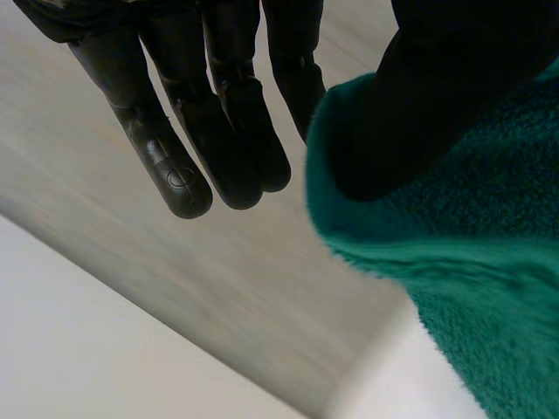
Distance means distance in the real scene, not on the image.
direct distance the spot at pixel (292,144)–the spot at pixel (17,164)	0.475 m
direct distance the spot at pixel (319,332)–the spot at pixel (212,323)	0.190 m
direct distance the spot at pixel (31,42)–the spot at pixel (117,186)	0.278 m
sensor-to-spot at pixel (117,186) distance	0.589 m
the spot at pixel (212,323) depth from viewpoint	0.608 m
depth to the spot at pixel (17,164)	0.585 m
the spot at pixel (31,42) depth value	0.570 m
measured depth of the spot at pixel (292,144)	0.577 m
